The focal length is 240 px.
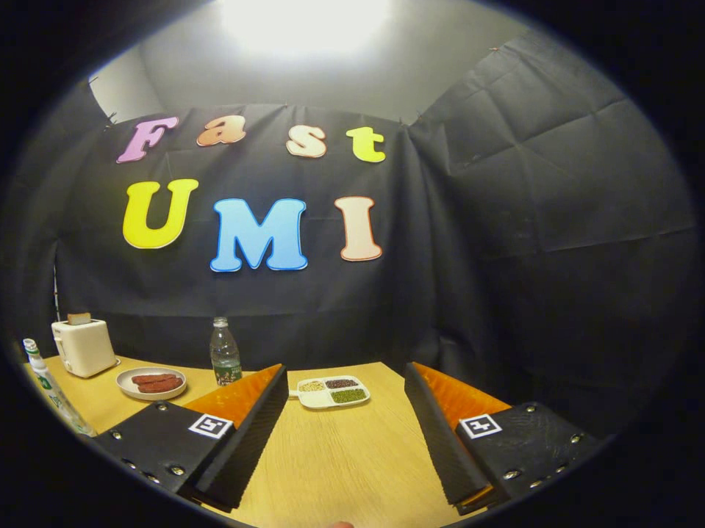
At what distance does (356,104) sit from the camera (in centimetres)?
91.6

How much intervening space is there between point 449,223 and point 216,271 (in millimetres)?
844

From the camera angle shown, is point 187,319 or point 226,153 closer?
point 187,319

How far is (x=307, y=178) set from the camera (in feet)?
2.869

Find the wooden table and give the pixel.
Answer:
(331, 462)

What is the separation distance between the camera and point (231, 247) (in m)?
0.760

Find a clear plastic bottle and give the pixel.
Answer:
(225, 352)

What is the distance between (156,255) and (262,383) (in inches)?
33.79

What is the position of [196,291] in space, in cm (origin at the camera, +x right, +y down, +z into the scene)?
(-53.1, 10.1, 69.4)

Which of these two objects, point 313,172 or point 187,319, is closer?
point 187,319

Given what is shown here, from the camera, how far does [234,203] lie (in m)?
0.781

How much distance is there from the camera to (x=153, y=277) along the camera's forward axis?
640 mm

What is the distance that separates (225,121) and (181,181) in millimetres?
393

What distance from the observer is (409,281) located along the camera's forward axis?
0.889m

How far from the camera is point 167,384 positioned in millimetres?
367

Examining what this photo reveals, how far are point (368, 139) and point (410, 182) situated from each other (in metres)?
0.299

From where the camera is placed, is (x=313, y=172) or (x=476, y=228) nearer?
(x=476, y=228)

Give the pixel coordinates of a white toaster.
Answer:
[85,346]

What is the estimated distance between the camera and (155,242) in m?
0.660

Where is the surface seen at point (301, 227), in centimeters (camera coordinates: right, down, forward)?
(-18.3, -15.1, 83.7)
